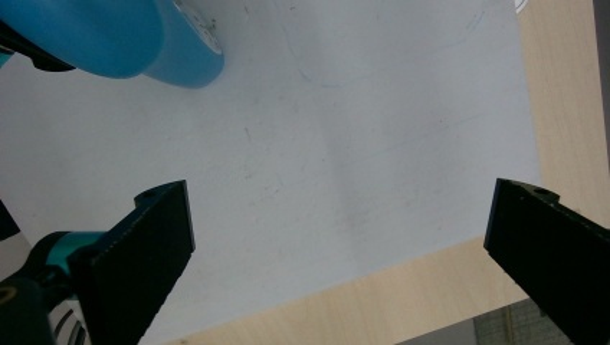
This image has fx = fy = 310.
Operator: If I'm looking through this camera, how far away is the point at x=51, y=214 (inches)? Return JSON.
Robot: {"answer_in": 11.7}
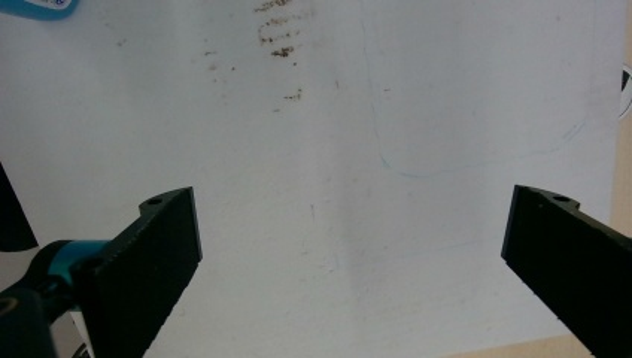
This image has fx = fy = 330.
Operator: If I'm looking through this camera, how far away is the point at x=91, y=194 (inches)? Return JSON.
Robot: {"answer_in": 10.5}
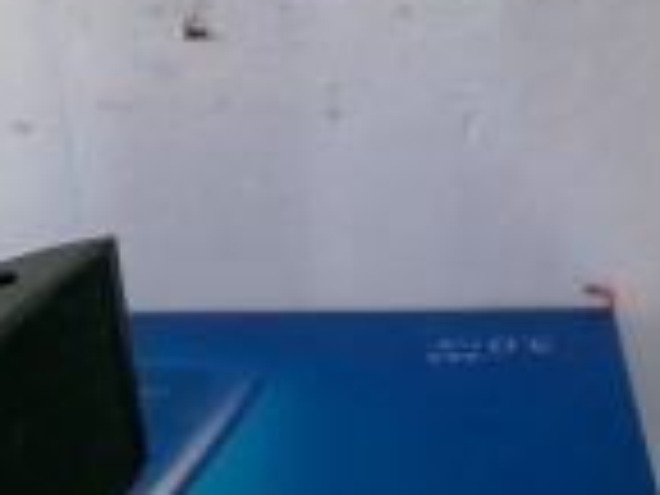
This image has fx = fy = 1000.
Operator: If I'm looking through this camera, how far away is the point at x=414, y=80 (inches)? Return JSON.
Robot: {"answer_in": 10.9}
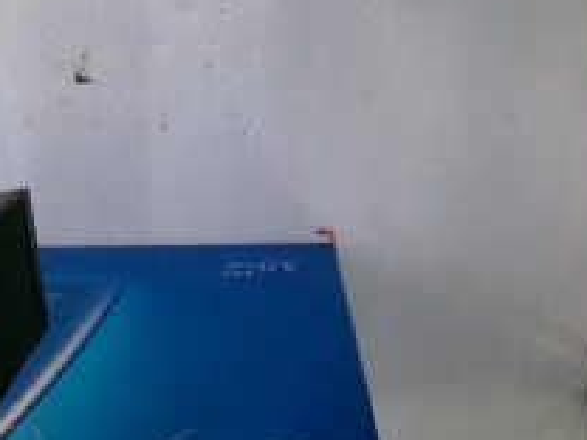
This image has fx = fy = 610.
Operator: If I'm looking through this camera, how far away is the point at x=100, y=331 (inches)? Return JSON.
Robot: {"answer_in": 8.6}
